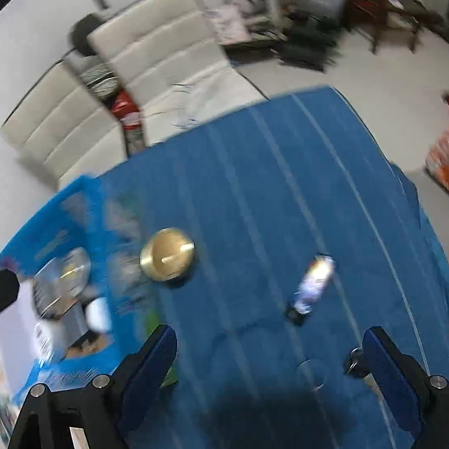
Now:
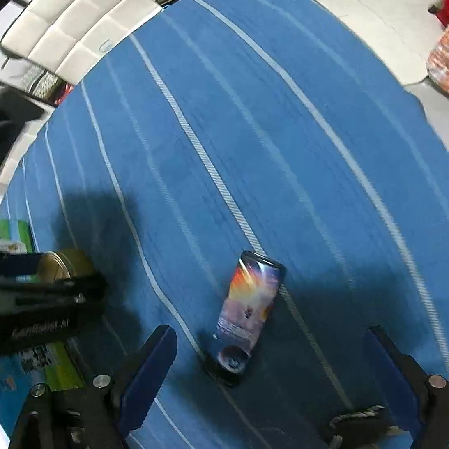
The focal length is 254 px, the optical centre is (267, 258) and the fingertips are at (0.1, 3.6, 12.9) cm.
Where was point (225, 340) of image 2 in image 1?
[303, 294]
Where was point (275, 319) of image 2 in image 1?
[328, 288]
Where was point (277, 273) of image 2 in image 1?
[334, 263]
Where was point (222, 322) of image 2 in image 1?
[302, 285]
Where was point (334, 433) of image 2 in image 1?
[353, 361]
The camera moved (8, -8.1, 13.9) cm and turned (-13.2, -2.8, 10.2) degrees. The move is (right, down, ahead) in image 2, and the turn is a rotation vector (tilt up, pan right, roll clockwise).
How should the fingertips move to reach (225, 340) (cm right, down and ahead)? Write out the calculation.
In image 1: (303, 294)
Lens distortion: small
Corrected for the turn = (303, 294) rotated by (13.2, 2.8, -10.2) degrees = (316, 227)
Parallax in y = 227 - 340 = -113 px
Pixels from centre = 227 - 258 = -31 px
Depth = (focal length * move down - pixels from centre * move ahead) / parallax = (254 * (-8.1) - (-31) * 13.9) / (-113) = (-2057.4 - (-430.9)) / (-113) = -1626.5 / (-113) = 14.4 cm
Right of the camera ~ -2.5 cm
Down from the camera ~ 4.9 cm
From the fingertips = (right, down, depth) - fingertips = (-2.5, 4.9, 14.4) - (0.1, 3.6, 12.9) = (-2.6, 1.3, 1.5) cm
Would the fingertips close on that exact spot? maybe
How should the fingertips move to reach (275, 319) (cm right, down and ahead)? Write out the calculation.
In image 1: (328, 288)
Lens distortion: small
Corrected for the turn = (328, 288) rotated by (13.2, 2.8, -10.2) degrees = (341, 217)
Parallax in y = 217 - 319 = -102 px
Pixels from centre = 217 - 258 = -41 px
Depth = (focal length * move down - pixels from centre * move ahead) / parallax = (254 * (-8.1) - (-41) * 13.9) / (-102) = (-2057.4 - (-569.9)) / (-102) = -1487.5 / (-102) = 14.6 cm
Right of the camera = (x - centre x) * depth / focal length = (275 - 267) * 14.6 / 254 = 0.5 cm
Down from the camera = (y - centre y) * depth / focal length = (319 - 258) * 14.6 / 254 = 3.5 cm
From the fingertips = (right, down, depth) - fingertips = (0.5, 3.5, 14.6) - (0.1, 3.6, 12.9) = (0.4, -0.1, 1.7) cm
Would the fingertips close on that exact spot? no
